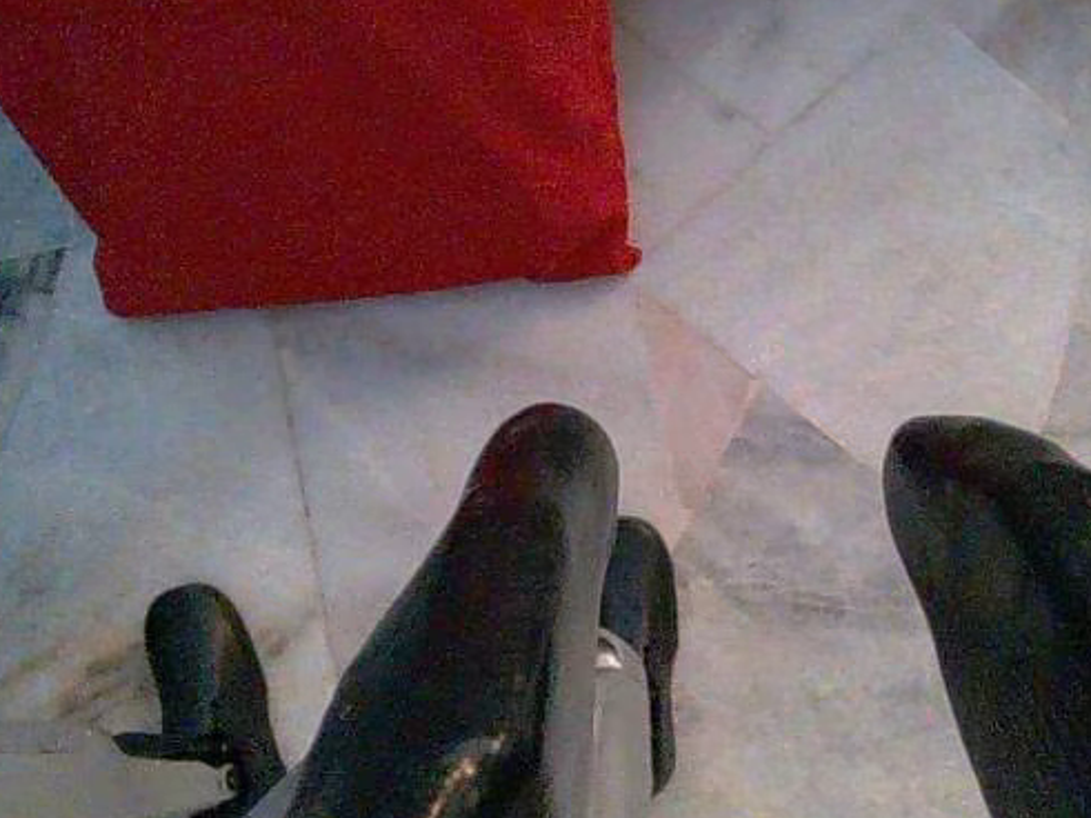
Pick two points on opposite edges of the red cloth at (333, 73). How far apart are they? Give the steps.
True size ≈ 33.1 cm
Opposite edges: (0, 101), (609, 51)
Apparent size = √((609 − 0)² + (101 − 51)²) = 611 px
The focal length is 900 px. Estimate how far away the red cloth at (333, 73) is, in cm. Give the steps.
Depth = focal length × true size ÷ apparent size = 900 × 33.1 ÷ 611 = 48.8 cm
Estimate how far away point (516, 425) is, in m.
0.094
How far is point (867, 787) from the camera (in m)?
0.605
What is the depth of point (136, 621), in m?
0.648
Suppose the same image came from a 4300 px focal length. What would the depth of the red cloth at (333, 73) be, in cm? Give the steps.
Depth = focal length × true size ÷ apparent size = 4300 × 33.1 ÷ 611 = 232.9 cm
